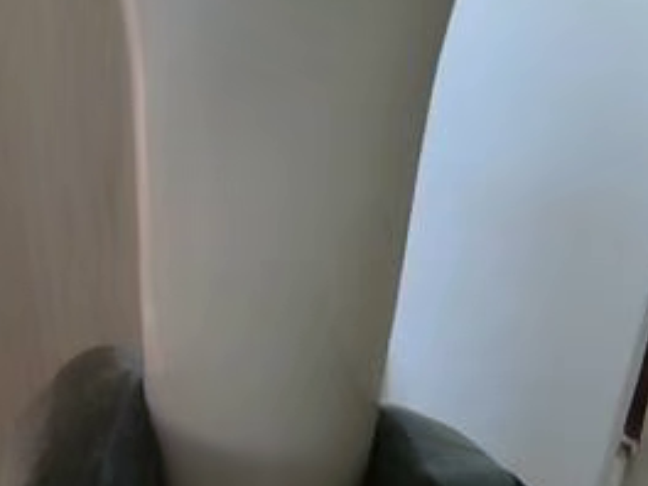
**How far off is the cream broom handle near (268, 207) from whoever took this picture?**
2.8 in

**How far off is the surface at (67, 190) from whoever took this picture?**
33.0 in

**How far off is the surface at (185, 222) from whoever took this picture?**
2.9 in

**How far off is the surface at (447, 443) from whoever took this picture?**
3.4 in

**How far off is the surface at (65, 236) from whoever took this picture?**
33.2 in

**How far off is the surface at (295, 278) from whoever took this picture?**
2.9 in

